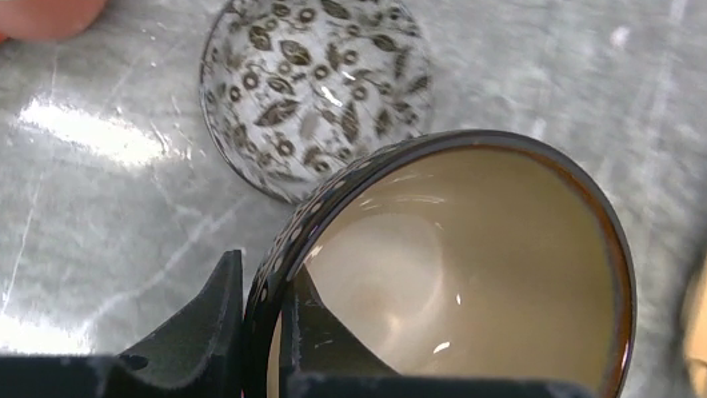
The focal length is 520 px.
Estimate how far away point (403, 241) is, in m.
0.179
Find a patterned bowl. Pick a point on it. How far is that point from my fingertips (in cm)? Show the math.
Where the fingertips would meet: pixel (272, 270), depth: about 14.9 cm
Patterned bowl: pixel (316, 64), depth: about 29.5 cm
Ahead = object depth - fingertip depth = 29.5 - 14.9 = 14.6 cm
Right of the fingertips: about 1.9 cm
Down from the fingertips: about -9.8 cm
Total distance = sqrt(ahead^2 + right^2 + down^2) = sqrt(14.6^2 + 1.9^2 + (-9.8)^2) = 17.7 cm
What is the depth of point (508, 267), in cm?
17.1
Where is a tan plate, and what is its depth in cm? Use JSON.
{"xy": [702, 303], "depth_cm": 36.2}
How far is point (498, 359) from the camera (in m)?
0.170
